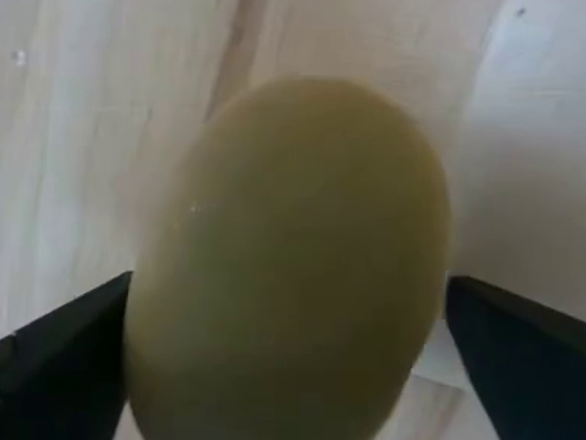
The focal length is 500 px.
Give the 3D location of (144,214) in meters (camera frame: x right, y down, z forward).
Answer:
(-0.033, -0.001, 0.107)

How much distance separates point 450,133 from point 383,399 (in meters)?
0.05

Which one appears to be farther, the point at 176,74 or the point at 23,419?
the point at 176,74

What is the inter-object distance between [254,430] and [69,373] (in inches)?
1.15

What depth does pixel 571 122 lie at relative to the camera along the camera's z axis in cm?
9.2

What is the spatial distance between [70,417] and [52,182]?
2.23 inches

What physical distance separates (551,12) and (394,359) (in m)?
0.06

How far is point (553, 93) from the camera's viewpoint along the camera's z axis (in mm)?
91

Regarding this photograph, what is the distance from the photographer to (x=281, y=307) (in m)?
0.07

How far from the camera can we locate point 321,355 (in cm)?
7.6

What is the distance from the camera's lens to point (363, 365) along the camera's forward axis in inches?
3.07

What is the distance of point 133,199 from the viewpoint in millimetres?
106

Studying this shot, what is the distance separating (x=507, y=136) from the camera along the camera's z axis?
0.308 ft

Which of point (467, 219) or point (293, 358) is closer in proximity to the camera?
point (293, 358)

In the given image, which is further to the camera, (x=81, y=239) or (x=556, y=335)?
(x=81, y=239)

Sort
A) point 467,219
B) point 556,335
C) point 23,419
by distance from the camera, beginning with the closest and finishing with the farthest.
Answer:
point 23,419 → point 556,335 → point 467,219

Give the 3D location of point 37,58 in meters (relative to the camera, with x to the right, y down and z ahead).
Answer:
(-0.054, -0.034, 0.099)

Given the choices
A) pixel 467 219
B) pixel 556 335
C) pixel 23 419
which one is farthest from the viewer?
pixel 467 219

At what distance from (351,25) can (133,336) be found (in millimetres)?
67

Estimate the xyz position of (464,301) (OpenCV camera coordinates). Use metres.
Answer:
(0.034, 0.016, 0.103)

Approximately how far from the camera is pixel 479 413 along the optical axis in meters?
0.11

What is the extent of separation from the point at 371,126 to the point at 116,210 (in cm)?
6.2

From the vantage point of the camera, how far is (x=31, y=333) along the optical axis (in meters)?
0.07
